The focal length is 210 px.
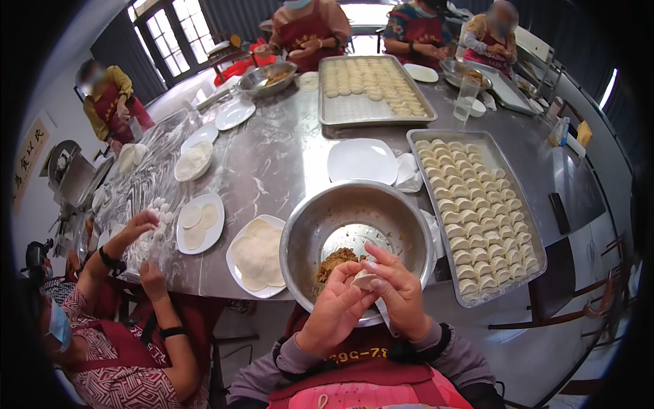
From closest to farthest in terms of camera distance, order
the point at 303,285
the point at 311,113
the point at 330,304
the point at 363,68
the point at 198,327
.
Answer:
1. the point at 330,304
2. the point at 303,285
3. the point at 198,327
4. the point at 311,113
5. the point at 363,68

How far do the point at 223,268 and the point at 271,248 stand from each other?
14.5 centimetres

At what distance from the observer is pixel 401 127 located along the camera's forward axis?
0.613 meters

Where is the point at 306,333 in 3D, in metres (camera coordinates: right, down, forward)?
(-0.032, 0.165, 0.244)

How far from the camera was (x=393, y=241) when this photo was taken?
1.453 feet

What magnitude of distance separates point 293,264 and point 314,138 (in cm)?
40.7

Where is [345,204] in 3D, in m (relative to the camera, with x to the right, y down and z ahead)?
(0.033, -0.015, 0.471)

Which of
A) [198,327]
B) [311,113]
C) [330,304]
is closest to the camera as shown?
[330,304]

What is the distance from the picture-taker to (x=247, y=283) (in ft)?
1.357

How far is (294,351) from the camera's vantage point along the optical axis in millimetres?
243

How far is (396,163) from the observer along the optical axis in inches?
20.44

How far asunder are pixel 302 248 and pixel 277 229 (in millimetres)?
94

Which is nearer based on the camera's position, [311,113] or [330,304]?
[330,304]

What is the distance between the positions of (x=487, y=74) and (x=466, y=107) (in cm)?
61.0

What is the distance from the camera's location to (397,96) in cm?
65.7

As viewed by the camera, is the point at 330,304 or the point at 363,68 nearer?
the point at 330,304

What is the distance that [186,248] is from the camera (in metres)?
0.467

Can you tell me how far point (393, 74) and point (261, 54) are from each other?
59.3 centimetres

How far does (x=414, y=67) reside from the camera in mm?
720

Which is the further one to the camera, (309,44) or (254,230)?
(309,44)

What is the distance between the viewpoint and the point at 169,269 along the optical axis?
45.4 centimetres

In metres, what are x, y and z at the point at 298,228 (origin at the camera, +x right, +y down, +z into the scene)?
(-0.064, 0.036, 0.412)

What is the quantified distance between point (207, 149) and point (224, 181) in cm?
13.6
